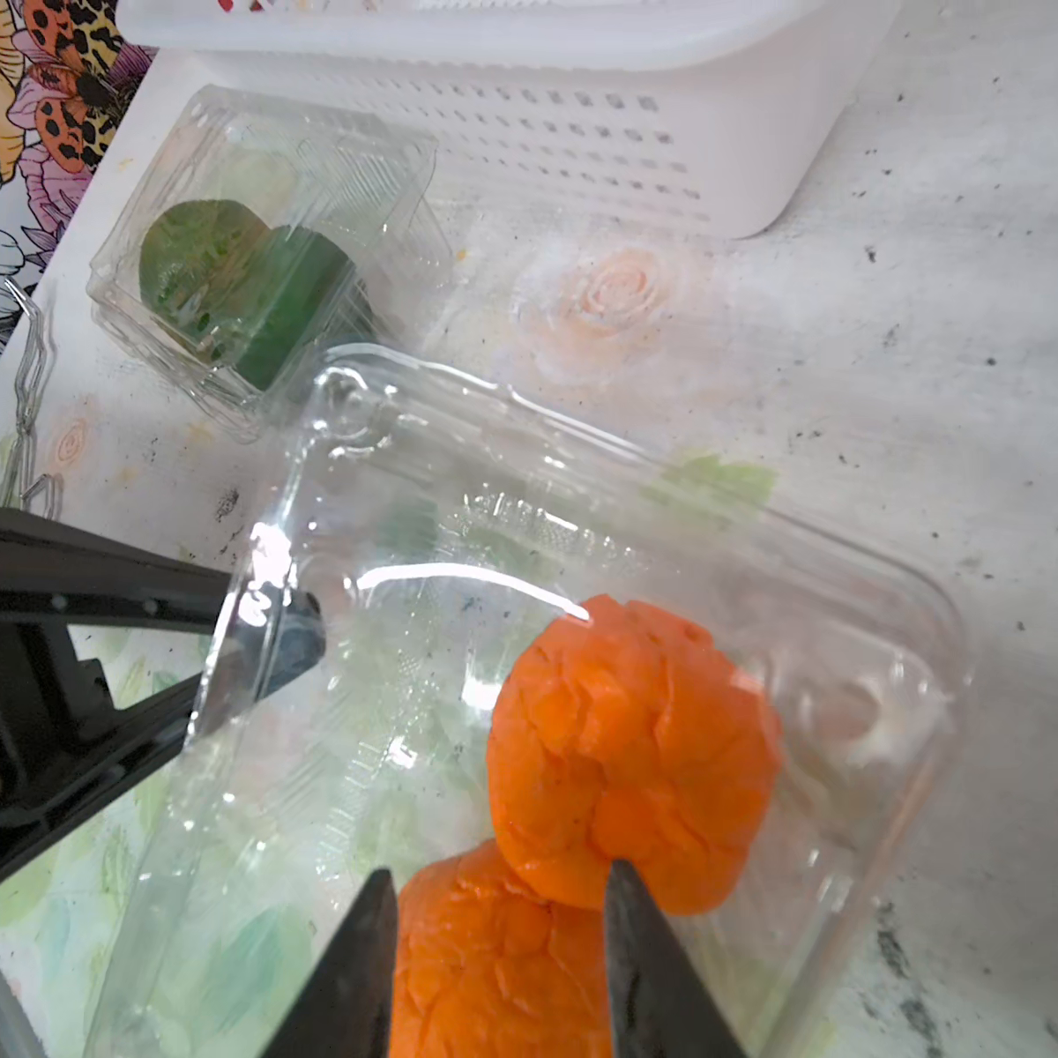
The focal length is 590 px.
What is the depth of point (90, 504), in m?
0.368
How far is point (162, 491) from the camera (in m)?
0.336
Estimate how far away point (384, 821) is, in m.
0.217
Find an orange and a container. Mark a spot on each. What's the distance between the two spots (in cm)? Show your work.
Orange: at (637, 733), depth ≈ 12.6 cm
Container: at (454, 512), depth ≈ 24.1 cm
Difference across the image ≈ 6.9 cm
Depth difference = 24.1 - 12.6 = 11.5 cm
Straight-line distance = √(difference across the image² + depth difference²) = √(6.9² + 11.5²) = 13.4 cm
